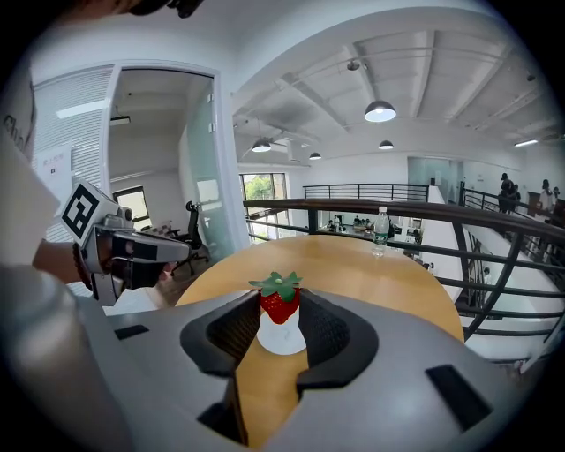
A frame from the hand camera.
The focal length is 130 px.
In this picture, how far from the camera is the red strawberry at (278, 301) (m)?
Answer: The depth is 0.101 m.
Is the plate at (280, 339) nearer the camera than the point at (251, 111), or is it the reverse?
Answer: The plate at (280, 339), it seems.
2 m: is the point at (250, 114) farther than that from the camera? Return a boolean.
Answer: True
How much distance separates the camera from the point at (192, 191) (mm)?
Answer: 1934 mm, roughly.
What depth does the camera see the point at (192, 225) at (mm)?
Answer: About 2004 mm.
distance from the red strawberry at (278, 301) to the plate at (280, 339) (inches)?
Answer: 10.8 in
